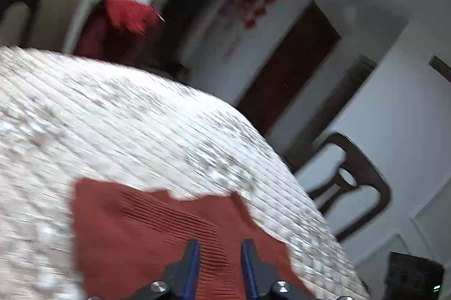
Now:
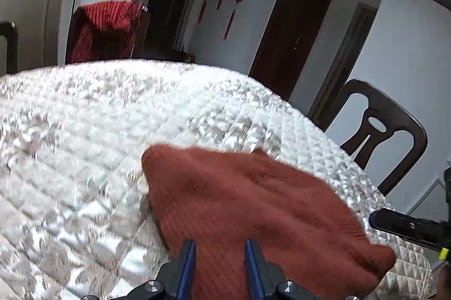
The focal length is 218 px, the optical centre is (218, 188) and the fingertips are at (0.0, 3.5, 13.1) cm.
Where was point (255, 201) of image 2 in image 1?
[224, 242]
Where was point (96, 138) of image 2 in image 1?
[101, 147]
